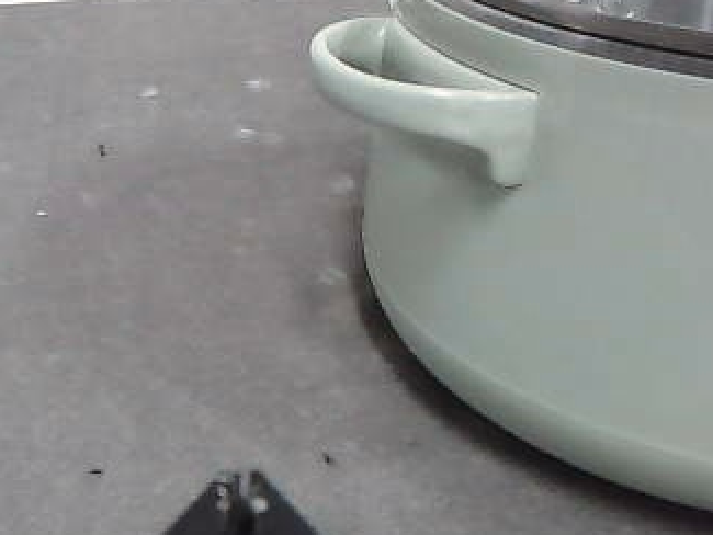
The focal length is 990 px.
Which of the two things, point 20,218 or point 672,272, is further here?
point 20,218

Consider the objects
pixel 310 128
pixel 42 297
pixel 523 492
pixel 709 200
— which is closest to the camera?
pixel 709 200

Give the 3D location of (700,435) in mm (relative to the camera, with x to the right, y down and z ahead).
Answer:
(85, 42, 259)

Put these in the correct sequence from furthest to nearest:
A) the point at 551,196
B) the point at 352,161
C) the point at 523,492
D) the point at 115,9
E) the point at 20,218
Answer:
the point at 115,9 > the point at 352,161 > the point at 20,218 > the point at 523,492 > the point at 551,196

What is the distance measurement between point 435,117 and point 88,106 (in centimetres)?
35.0

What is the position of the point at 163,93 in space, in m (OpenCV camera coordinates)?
(-0.111, -0.101, 0.569)

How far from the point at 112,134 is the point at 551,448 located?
1.032 ft

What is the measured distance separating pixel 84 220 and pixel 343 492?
0.659ft

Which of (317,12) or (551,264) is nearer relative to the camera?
(551,264)

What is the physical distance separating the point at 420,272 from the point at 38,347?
14.6 cm

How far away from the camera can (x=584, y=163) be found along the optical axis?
0.803 ft

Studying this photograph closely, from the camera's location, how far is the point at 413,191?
293 mm

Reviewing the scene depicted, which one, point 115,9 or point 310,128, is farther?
point 115,9

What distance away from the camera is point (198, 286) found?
0.39 meters

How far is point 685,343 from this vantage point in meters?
0.25

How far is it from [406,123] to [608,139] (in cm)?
4.7

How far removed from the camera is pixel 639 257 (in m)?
0.25

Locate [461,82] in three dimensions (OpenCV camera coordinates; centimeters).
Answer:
(2.7, -4.7, 26.2)

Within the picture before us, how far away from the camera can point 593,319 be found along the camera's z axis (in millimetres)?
259

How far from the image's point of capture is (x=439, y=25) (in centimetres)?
27.1

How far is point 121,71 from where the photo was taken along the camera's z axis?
0.60 meters

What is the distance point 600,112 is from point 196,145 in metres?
0.30

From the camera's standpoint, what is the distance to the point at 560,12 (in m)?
0.24
